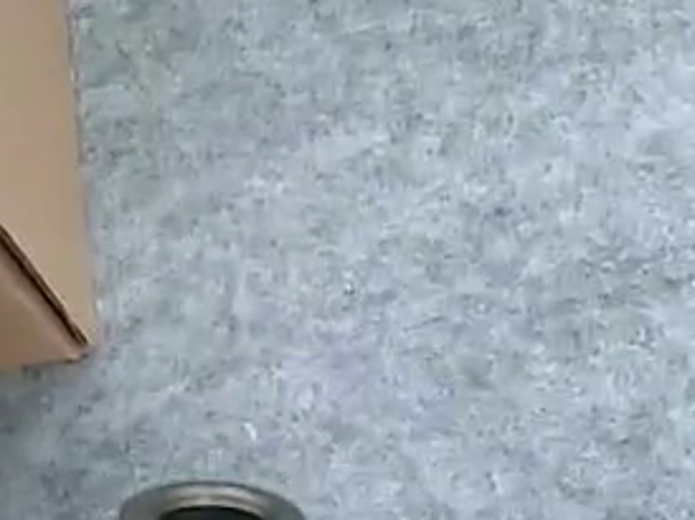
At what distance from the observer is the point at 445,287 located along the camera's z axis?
230 mm

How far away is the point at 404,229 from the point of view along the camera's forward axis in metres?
0.24

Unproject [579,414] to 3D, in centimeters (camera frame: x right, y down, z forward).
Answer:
(4.4, 2.9, 21.4)

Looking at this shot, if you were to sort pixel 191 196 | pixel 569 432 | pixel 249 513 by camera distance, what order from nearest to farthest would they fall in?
pixel 249 513 → pixel 569 432 → pixel 191 196

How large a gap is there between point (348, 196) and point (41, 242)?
6.9 cm

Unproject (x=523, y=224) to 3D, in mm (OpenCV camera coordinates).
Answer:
(36, -7, 235)

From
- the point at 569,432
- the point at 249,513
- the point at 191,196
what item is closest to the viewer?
the point at 249,513

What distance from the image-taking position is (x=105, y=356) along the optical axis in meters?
0.23

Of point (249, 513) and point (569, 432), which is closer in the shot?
point (249, 513)

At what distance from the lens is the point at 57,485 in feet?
0.72

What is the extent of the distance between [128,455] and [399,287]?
6.3cm

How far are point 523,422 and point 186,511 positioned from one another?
11.1 centimetres

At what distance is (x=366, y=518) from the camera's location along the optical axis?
20.9 centimetres

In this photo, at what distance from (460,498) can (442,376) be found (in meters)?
0.03

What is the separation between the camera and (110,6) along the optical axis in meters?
0.28

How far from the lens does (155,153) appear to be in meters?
0.25

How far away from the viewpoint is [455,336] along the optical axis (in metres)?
0.23

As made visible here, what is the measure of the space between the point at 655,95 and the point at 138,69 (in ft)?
0.37

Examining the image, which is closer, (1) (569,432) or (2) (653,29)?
(1) (569,432)

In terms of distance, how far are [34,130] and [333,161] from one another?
64 millimetres

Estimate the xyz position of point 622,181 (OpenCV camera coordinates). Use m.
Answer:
(0.056, -0.016, 0.237)

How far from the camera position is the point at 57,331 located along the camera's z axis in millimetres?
210

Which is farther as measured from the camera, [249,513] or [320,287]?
[320,287]
